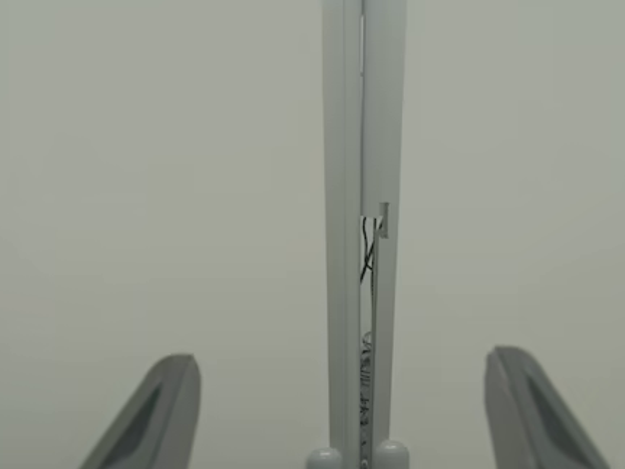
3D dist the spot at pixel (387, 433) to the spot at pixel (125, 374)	26 centimeters
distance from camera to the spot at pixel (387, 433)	71 centimeters
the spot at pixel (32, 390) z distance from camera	67 centimeters
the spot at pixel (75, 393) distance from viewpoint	68 centimeters
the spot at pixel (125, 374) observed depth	67 centimeters
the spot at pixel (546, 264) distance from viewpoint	66 centimeters
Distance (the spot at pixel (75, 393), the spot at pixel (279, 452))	20 centimeters
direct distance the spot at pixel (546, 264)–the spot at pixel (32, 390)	50 centimeters
